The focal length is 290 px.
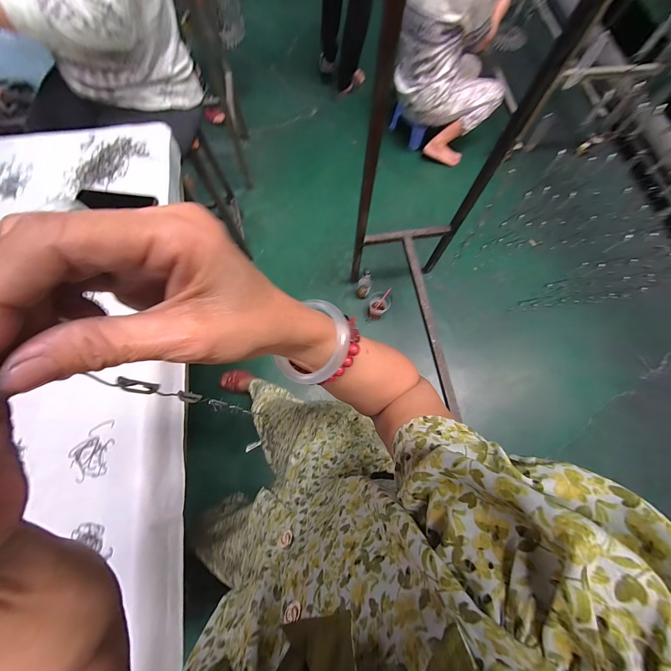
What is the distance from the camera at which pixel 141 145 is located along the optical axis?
65.5 cm

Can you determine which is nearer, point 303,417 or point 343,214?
point 303,417

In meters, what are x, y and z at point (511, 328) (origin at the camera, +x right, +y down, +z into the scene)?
(0.784, -0.031, 1.278)

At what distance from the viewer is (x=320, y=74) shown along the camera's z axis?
1905 millimetres

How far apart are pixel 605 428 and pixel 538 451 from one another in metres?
0.28

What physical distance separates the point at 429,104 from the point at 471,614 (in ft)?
5.85

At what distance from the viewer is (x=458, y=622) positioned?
13.5 centimetres

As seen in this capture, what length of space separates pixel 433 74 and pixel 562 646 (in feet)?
5.79

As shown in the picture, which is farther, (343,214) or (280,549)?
(343,214)

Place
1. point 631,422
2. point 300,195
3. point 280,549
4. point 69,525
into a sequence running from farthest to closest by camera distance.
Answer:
1. point 300,195
2. point 631,422
3. point 69,525
4. point 280,549

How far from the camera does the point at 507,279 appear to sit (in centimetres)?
129.4

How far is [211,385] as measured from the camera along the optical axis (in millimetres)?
1196

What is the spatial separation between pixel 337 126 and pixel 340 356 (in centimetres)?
194.5

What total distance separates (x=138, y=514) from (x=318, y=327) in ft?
1.51

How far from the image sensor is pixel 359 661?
174 mm

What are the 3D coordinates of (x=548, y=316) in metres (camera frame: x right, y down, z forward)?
(0.899, -0.082, 1.215)

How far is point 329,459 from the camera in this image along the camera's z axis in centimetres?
42.6

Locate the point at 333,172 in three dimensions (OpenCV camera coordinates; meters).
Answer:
(-0.009, -0.925, 1.629)

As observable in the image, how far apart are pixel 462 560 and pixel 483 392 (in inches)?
51.38

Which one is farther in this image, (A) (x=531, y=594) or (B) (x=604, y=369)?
(B) (x=604, y=369)

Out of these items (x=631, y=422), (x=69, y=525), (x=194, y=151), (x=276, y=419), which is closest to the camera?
(x=69, y=525)

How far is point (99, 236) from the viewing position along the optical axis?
88 mm

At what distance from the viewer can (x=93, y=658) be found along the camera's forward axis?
0.21m
